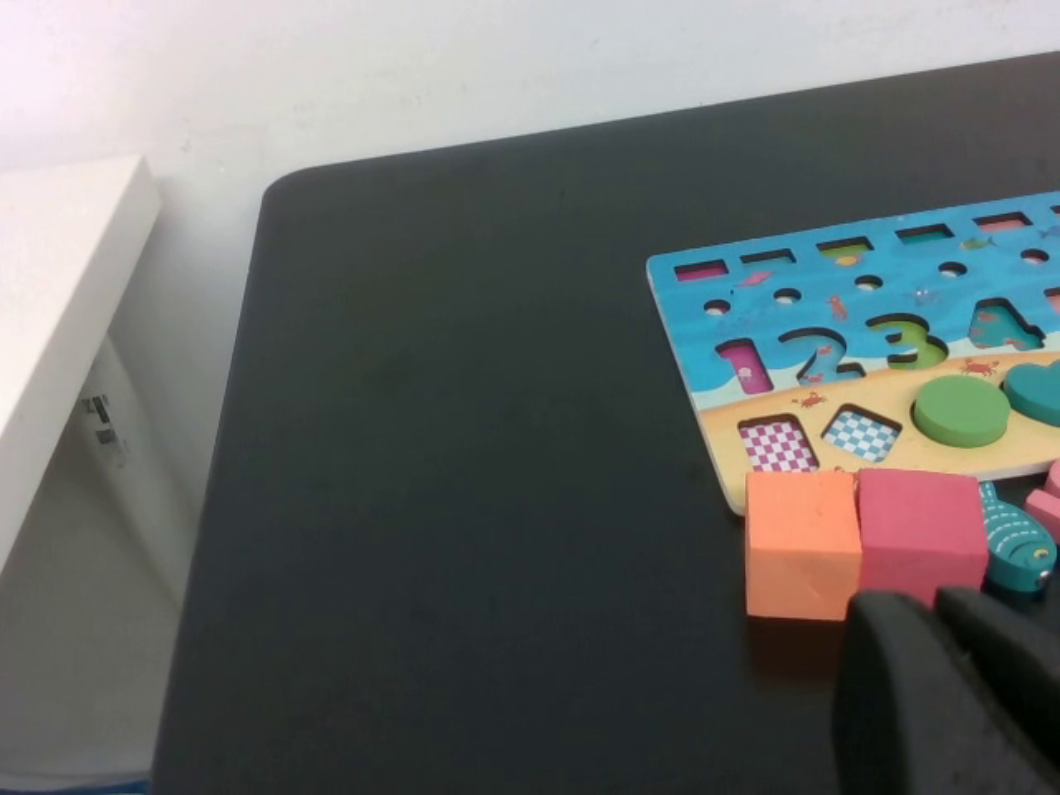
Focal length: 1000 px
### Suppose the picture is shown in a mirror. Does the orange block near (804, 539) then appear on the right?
no

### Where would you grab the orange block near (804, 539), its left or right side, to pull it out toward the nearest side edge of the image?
right

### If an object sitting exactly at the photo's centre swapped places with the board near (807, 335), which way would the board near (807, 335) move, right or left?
left

